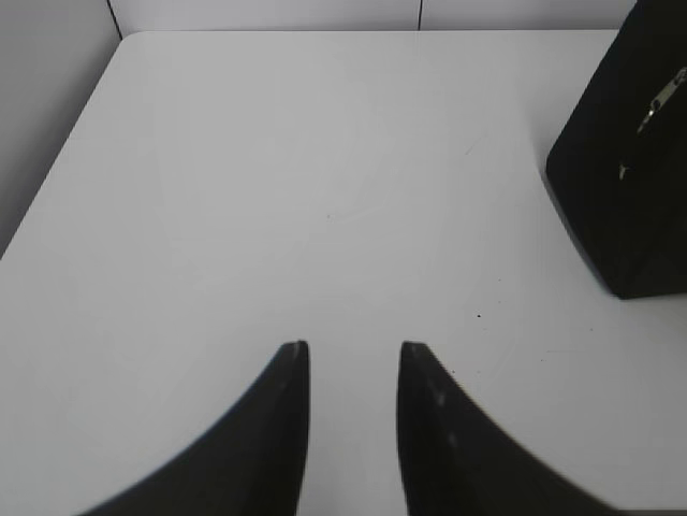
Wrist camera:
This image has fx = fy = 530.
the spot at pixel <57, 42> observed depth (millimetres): 567
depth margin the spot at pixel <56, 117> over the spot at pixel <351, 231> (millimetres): 93
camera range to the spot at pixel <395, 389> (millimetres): 373
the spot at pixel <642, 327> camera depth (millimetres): 397
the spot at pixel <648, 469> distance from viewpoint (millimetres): 334
